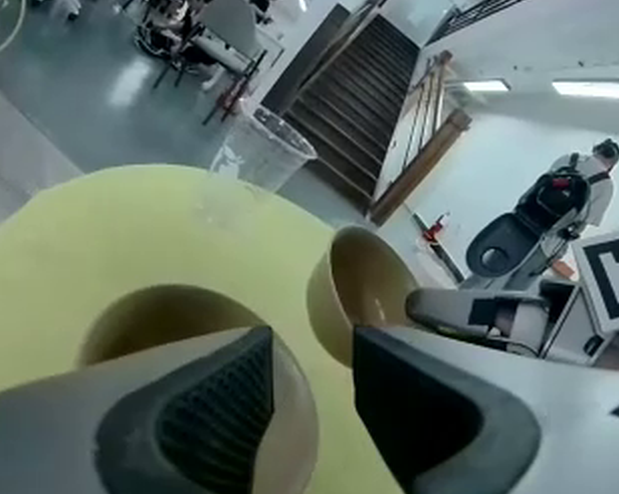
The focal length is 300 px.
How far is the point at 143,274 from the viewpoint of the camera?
0.217 metres

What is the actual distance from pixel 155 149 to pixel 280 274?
125.3cm

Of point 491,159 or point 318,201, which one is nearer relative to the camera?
point 318,201

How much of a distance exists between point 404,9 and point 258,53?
18.605 ft

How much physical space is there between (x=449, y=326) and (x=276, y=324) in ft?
0.474

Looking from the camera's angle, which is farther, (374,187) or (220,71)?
(374,187)

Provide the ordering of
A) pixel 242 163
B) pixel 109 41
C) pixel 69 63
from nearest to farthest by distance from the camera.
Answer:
pixel 242 163 → pixel 69 63 → pixel 109 41

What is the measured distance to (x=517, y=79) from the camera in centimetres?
308.0

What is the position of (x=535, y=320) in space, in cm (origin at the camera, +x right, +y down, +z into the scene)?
(14.1, 5.2, 17.0)

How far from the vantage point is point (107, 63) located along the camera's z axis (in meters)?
1.504

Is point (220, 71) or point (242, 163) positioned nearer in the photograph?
point (242, 163)

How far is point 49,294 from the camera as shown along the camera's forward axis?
153 mm

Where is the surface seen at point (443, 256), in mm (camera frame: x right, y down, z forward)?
(1585, 145, 3503)

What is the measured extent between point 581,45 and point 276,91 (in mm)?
2763

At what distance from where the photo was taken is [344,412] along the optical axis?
244mm

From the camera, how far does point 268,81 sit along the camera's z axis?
7.121 feet

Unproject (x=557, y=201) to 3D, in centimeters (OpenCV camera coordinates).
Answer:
(142.7, -19.8, 145.8)

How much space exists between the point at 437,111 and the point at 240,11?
2.341 metres

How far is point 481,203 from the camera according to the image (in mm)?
3296

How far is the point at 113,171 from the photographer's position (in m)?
0.258

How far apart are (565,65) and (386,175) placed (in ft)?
7.431

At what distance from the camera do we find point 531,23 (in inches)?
74.65

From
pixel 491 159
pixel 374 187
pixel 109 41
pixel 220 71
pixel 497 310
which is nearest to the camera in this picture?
pixel 497 310
